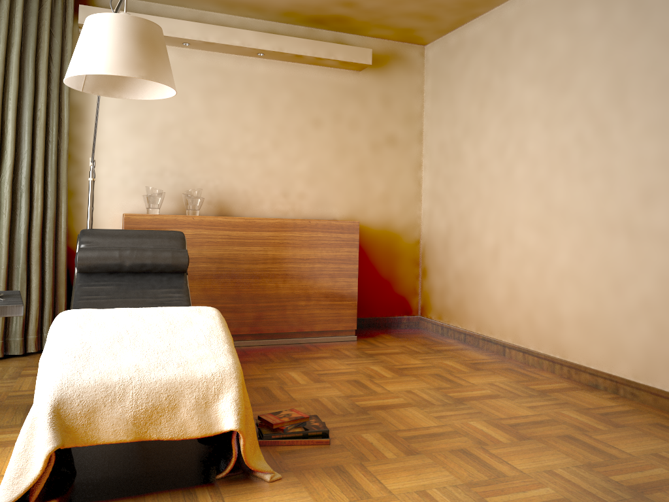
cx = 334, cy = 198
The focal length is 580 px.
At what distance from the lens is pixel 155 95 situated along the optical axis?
265cm

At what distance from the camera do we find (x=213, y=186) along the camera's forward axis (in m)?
4.41

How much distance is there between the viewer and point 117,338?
6.46 ft

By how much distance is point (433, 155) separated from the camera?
4923 millimetres

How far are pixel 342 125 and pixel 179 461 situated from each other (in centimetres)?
322

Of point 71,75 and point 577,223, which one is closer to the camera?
point 71,75

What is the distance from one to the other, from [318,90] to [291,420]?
303cm

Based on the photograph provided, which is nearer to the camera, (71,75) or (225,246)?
(71,75)

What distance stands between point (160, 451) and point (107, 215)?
2360mm

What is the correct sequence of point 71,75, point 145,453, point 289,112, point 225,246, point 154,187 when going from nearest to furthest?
1. point 145,453
2. point 71,75
3. point 225,246
4. point 154,187
5. point 289,112

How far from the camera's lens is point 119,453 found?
6.93 ft

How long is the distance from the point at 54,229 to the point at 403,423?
2.55 meters

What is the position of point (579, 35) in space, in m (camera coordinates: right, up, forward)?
(1.46, 0.97, 3.43)

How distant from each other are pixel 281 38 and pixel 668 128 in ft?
8.91

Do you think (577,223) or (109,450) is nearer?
(109,450)

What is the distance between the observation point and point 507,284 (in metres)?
3.94

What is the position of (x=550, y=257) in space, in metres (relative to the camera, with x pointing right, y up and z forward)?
(1.34, -0.36, 3.58)

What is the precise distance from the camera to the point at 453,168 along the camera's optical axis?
15.2ft

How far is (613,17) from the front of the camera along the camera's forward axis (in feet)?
10.5

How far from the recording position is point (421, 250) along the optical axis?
5.04 metres

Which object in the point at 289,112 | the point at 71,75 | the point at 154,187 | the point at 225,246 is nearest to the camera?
the point at 71,75

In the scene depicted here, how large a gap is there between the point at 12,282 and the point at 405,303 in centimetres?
298

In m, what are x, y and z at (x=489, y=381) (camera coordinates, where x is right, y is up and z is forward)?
(0.87, -1.03, 3.27)
